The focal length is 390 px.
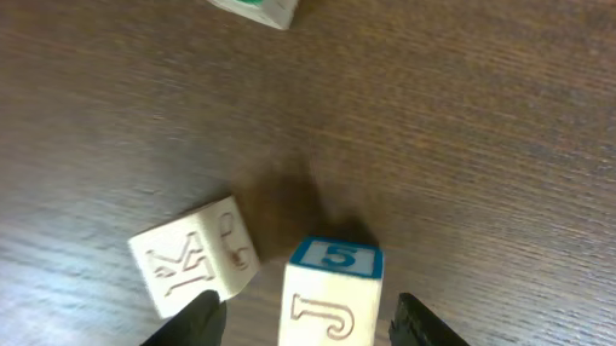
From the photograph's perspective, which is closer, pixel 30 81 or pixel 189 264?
pixel 189 264

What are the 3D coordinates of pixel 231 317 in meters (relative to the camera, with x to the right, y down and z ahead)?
(-0.031, 0.060, 0.162)

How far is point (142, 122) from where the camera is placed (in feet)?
0.52

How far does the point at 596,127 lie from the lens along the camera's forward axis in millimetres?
127

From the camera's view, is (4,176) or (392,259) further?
(4,176)

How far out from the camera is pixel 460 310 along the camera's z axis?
0.472 ft

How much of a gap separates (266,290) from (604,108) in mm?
135

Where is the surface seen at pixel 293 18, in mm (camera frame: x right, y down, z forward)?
(-5, -56, 141)

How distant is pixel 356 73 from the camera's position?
5.48 inches

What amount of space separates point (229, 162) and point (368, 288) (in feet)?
0.23

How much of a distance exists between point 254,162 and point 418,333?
93 mm

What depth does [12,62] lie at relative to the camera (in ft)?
0.54

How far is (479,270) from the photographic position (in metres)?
0.14

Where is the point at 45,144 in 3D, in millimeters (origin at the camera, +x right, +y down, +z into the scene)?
(-114, -12, 168)

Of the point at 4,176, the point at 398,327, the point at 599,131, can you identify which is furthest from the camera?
the point at 4,176

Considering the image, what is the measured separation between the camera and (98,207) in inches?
6.58

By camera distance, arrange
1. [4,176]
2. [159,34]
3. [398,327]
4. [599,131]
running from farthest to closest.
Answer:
1. [4,176]
2. [159,34]
3. [599,131]
4. [398,327]

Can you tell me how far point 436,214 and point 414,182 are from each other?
0.01 meters

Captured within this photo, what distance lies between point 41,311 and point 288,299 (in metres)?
0.13

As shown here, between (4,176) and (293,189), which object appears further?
(4,176)

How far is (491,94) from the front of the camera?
5.19 inches

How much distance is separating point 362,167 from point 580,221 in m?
0.07

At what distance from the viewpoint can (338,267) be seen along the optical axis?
0.12 m
